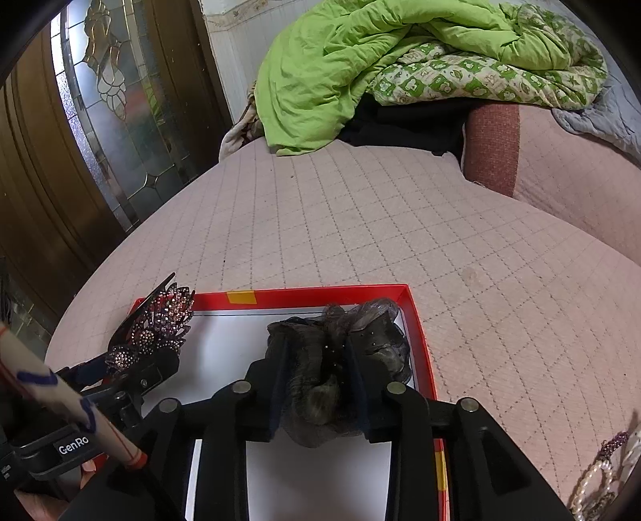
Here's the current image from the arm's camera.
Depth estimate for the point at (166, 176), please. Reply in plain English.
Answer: I'd say 0.701 m.
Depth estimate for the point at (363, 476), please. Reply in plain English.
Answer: I'd say 0.113 m.
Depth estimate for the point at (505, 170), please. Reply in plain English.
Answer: I'd say 0.305 m.
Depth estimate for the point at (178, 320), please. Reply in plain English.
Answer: I'd say 0.150 m.
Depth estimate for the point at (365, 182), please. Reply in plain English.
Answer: I'd say 0.342 m.
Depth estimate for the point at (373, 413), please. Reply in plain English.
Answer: I'd say 0.068 m.
